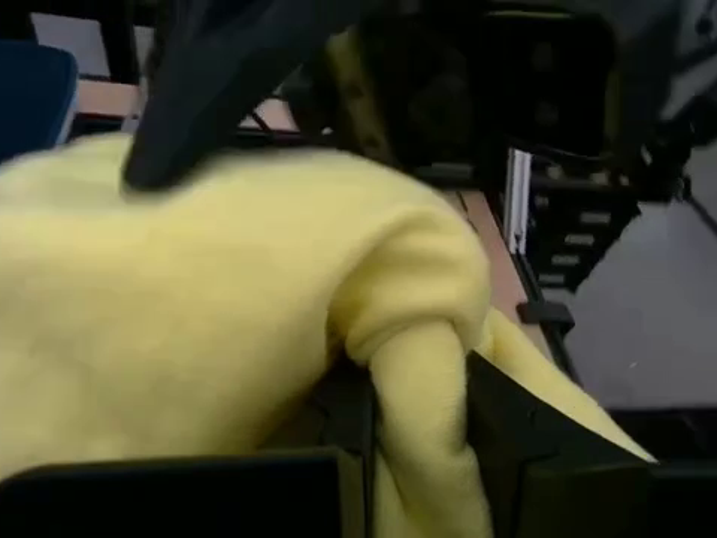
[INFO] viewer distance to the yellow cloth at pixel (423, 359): 8.2 cm
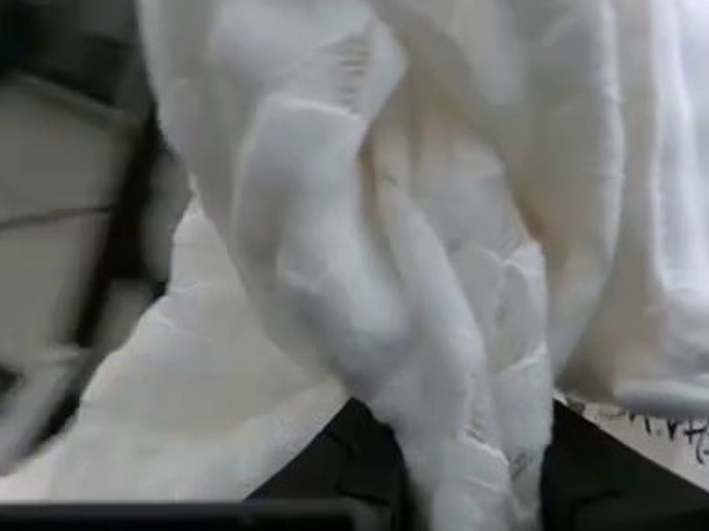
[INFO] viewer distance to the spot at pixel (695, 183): 10.0 cm
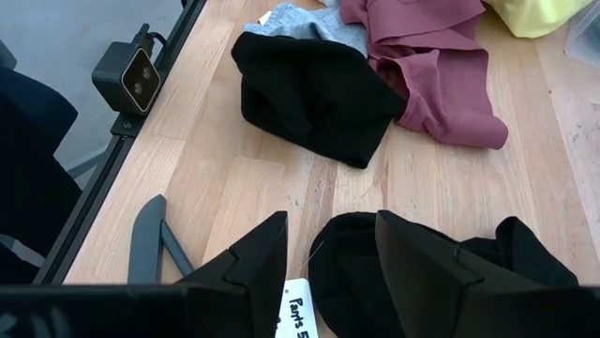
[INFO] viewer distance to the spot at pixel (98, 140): 118.7 cm
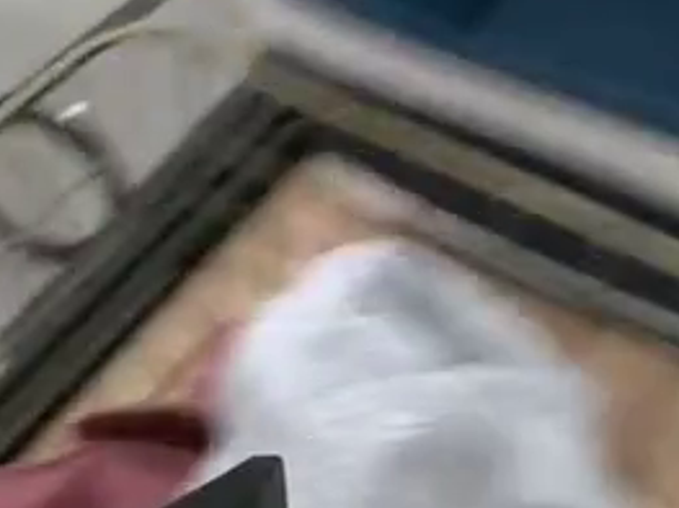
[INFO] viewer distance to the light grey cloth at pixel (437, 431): 15.8 cm
